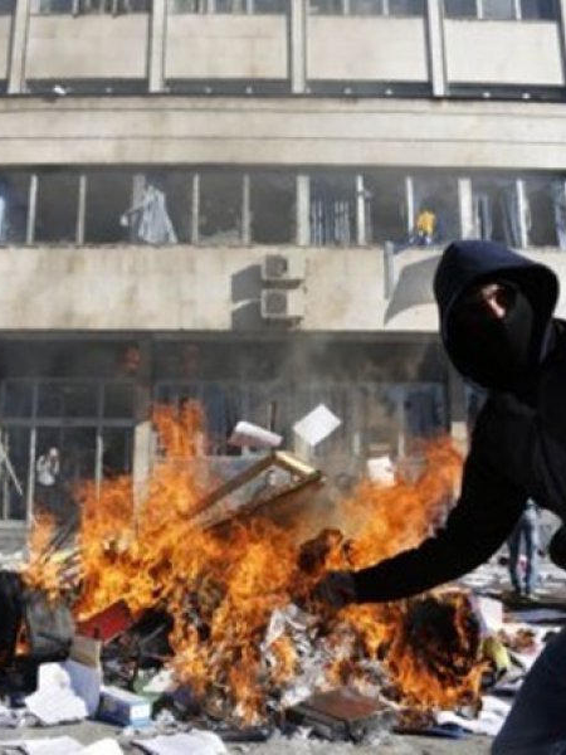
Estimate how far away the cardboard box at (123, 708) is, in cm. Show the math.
Endpoints: (98, 701), (151, 713)
Real size ≈ 33.9 cm
Size in pixels = √((151 − 98)² + (713 − 701)²) = 54 px
Focal length ≈ 760 px
Distance = focal length × real size / size in pixels = 760 × 33.9 / 54 = 477.1 cm
